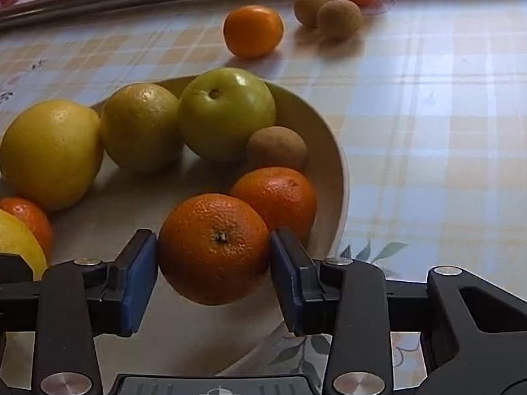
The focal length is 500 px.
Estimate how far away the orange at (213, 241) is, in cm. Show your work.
True size ≈ 3.2 cm
Opposite edges: (213, 193), (213, 304)
Size in pixels = 304 − 193 = 111 px
Distance = focal length × true size ÷ size in pixels = 500 × 3.2 ÷ 111 = 14.4 cm
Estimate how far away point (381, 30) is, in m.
0.312
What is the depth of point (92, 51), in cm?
43.0
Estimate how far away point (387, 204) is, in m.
0.207
